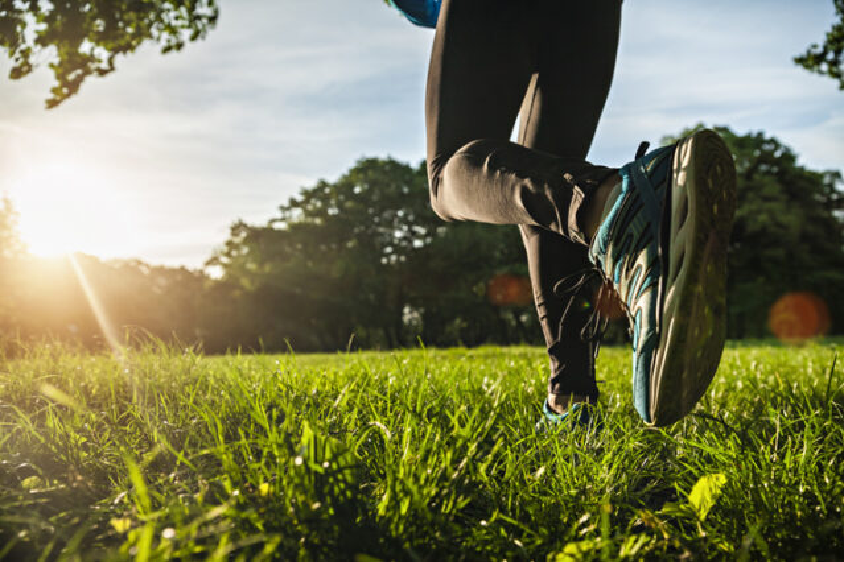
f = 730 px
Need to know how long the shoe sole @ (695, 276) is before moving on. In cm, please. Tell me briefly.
Probably 26.6 cm.
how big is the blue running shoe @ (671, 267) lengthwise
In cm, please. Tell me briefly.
around 25.9 cm
